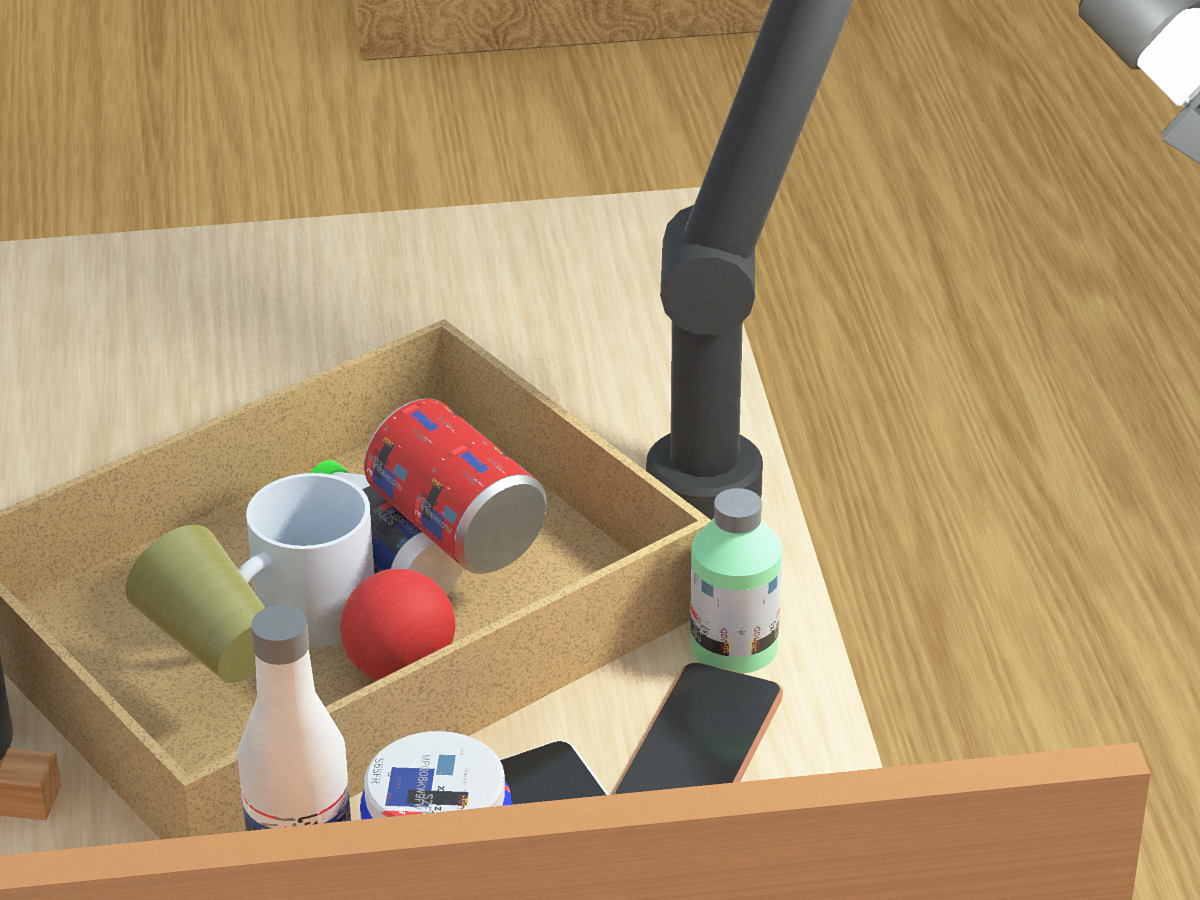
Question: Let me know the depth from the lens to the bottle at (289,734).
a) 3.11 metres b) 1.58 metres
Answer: b

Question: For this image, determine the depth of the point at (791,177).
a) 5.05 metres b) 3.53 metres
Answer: b

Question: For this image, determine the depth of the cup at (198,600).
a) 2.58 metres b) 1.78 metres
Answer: b

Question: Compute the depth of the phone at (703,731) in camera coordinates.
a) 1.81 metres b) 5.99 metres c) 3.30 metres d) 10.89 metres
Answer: a

